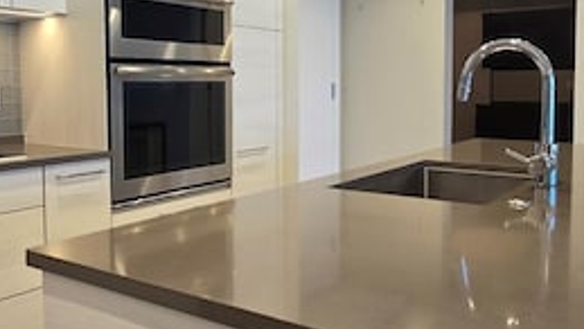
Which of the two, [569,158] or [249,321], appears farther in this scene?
[569,158]

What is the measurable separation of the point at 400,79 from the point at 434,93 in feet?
1.01

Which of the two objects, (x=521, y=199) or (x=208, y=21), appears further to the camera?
(x=208, y=21)

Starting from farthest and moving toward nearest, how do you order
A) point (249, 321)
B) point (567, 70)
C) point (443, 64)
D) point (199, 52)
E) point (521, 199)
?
point (567, 70) → point (443, 64) → point (199, 52) → point (521, 199) → point (249, 321)

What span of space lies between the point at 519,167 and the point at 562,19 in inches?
222

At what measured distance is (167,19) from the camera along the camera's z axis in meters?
2.50

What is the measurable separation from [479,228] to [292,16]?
2353mm

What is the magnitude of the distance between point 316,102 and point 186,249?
3888 mm

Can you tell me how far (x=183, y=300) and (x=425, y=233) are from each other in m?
0.46

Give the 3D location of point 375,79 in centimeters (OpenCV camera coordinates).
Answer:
(68, -72, 487)

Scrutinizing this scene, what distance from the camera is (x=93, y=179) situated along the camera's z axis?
7.40ft

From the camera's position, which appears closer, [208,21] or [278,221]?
[278,221]

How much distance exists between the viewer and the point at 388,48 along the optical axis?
478 centimetres

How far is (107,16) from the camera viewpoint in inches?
89.0

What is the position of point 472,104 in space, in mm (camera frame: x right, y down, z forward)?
(2339, -806, 7717)

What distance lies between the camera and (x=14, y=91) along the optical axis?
8.49 feet

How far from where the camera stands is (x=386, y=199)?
129 centimetres

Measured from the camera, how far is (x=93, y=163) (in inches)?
88.7

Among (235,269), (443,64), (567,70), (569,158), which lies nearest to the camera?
(235,269)

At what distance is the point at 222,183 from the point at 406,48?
2455mm

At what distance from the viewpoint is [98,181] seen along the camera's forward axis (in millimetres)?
2274

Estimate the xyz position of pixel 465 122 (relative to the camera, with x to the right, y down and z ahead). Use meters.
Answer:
(2.28, -0.58, 7.82)

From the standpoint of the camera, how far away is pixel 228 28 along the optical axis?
2.78m
